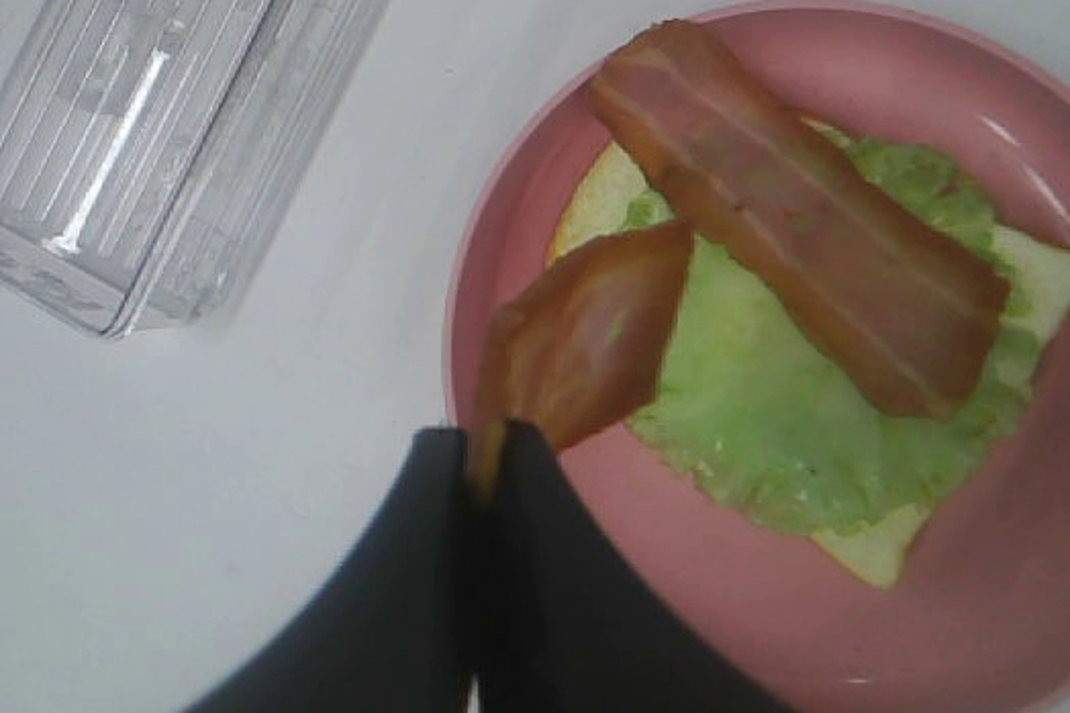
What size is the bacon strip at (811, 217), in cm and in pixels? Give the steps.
Actual size ~ 13.3 cm
Edges: (631, 41), (977, 380)
Size in the image = sqrt((977 - 631)**2 + (380 - 41)**2) = 484 px
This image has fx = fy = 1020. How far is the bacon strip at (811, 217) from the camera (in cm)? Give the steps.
Distance = focal length * actual size / size in the image = 1020 * 13.3 / 484 = 28.0 cm
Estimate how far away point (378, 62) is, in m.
0.359
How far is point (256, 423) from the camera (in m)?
0.350
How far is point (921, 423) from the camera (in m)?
0.273
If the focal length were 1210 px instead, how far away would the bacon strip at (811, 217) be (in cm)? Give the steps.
Distance = focal length * actual size / size in the image = 1210 * 13.3 / 484 = 33.2 cm
